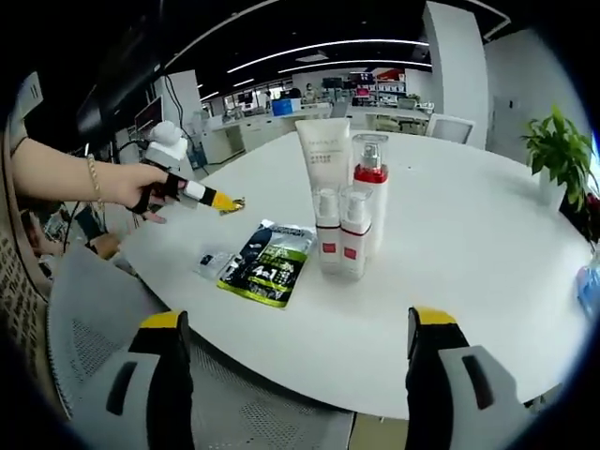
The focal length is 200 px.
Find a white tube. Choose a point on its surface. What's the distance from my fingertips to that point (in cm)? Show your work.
Where the fingertips would meet: pixel (314, 305), depth ≈ 12.8 cm
White tube: pixel (325, 142), depth ≈ 20.7 cm
Ahead = object depth - fingertip depth = 20.7 - 12.8 = 7.9 cm
Right of the fingertips ≈ 2.0 cm
Down from the fingertips ≈ -14.7 cm
Straight-line distance = sqrt(ahead^2 + right^2 + down^2) = sqrt(7.9^2 + 2.0^2 + (-14.7)^2) = 16.8 cm
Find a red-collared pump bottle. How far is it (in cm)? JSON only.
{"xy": [371, 175], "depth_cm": 19.9}
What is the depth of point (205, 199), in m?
0.290
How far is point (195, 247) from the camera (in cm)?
35.1
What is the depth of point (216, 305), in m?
0.238
